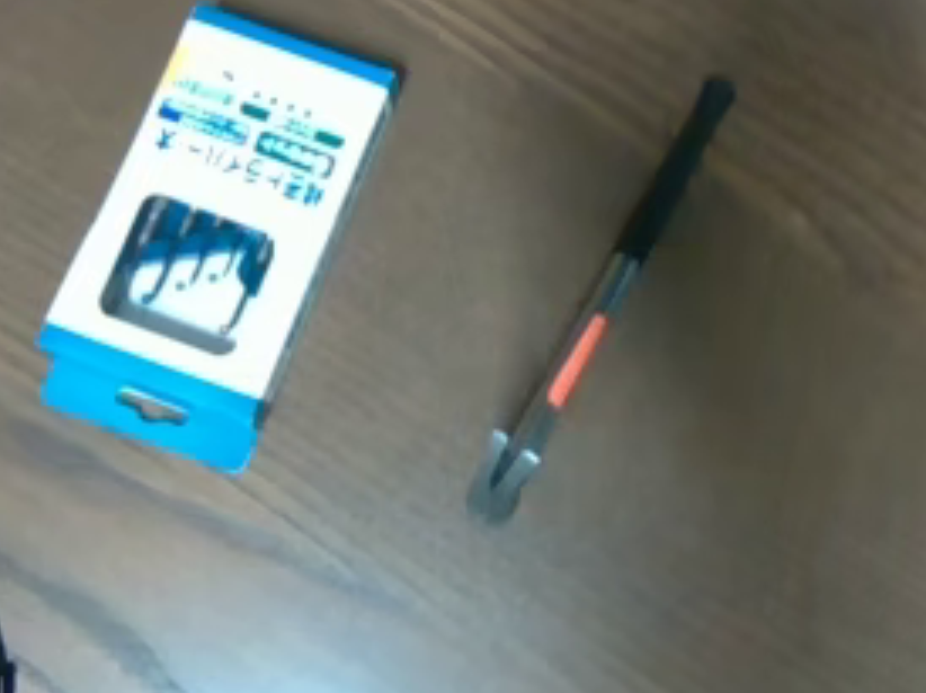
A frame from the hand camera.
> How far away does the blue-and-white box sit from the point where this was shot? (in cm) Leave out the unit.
37.5
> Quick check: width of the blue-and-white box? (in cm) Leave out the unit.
7.8
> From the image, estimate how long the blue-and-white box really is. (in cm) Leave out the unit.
14.9
